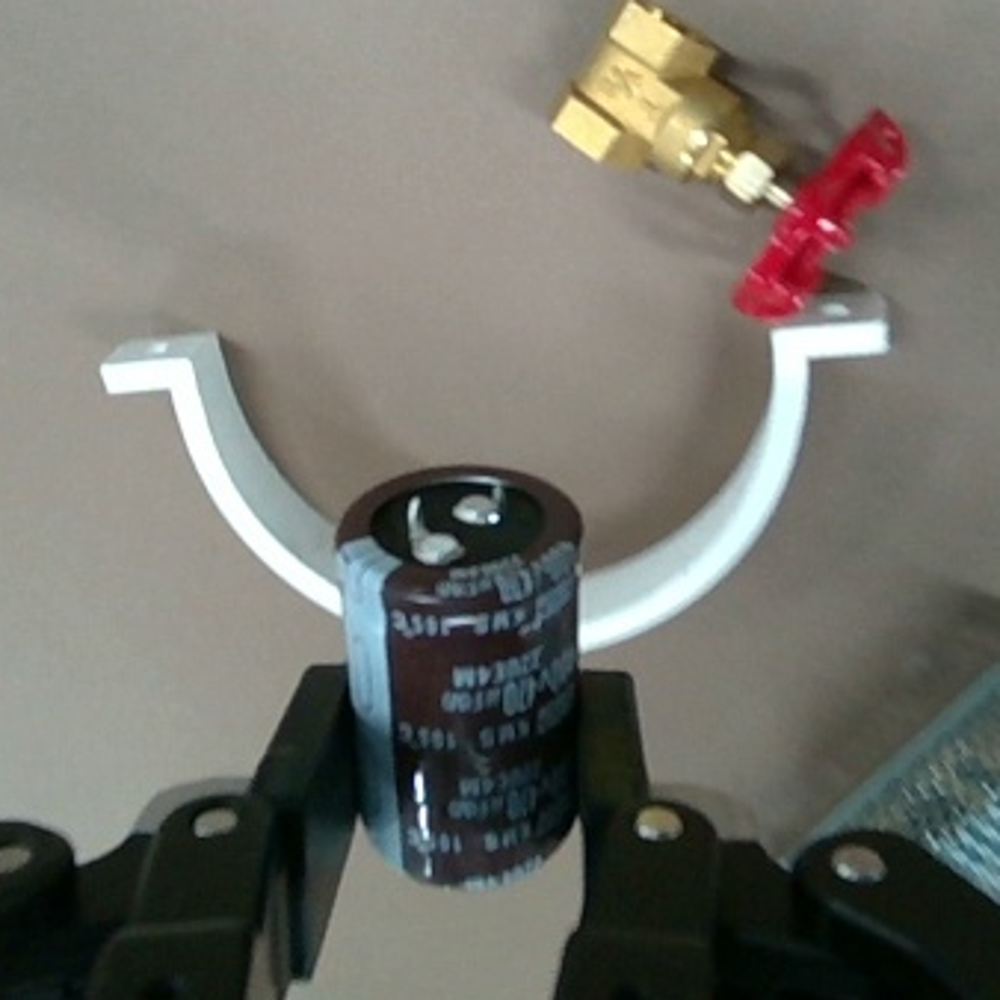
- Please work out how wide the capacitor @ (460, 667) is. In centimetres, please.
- Around 2.8cm.
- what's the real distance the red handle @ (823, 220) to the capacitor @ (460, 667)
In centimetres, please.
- Around 13.5cm.
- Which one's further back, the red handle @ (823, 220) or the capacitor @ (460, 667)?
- The red handle.
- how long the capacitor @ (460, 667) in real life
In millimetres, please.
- Around 52mm.
